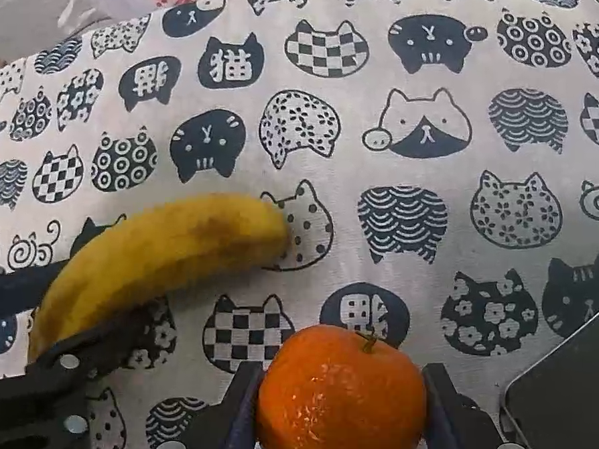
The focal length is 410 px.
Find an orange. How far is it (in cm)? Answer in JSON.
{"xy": [341, 401], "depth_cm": 9.1}
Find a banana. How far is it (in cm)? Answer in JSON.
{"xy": [184, 241], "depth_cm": 14.6}
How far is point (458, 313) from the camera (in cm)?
15.7
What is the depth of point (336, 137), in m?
0.171
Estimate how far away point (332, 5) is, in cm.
17.8
